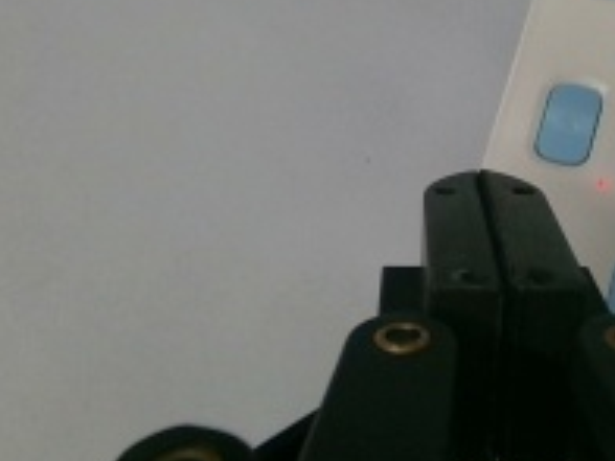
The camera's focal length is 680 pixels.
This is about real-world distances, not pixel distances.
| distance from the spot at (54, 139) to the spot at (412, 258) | 0.118 meters |
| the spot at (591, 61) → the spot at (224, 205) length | 0.103 meters |
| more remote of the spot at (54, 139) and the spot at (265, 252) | the spot at (54, 139) |
